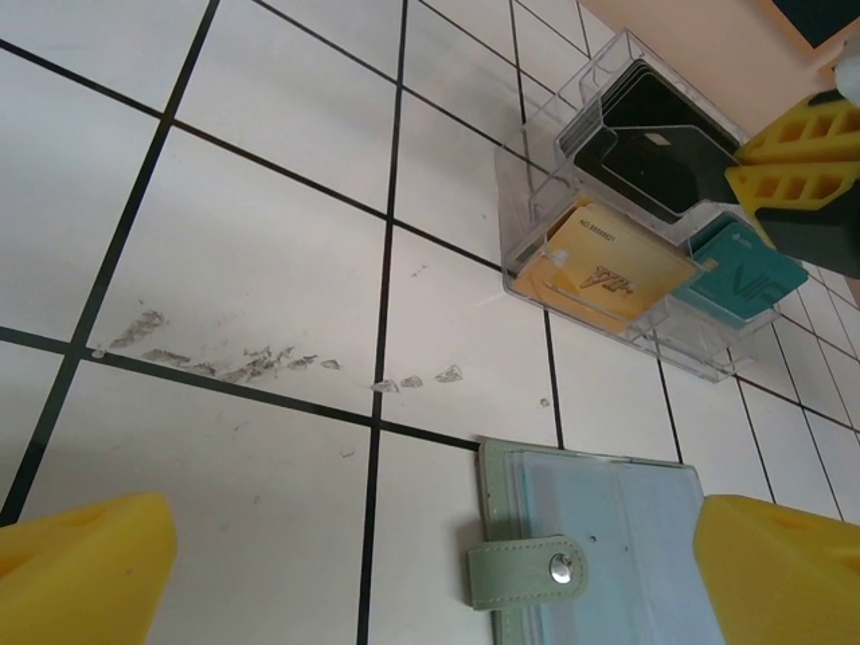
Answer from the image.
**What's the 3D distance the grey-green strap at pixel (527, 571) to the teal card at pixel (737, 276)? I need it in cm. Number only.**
23.5

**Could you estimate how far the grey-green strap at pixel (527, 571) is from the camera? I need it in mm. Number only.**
184

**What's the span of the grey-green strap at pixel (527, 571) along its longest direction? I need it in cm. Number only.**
4.3

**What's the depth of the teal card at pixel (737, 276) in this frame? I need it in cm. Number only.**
32.0

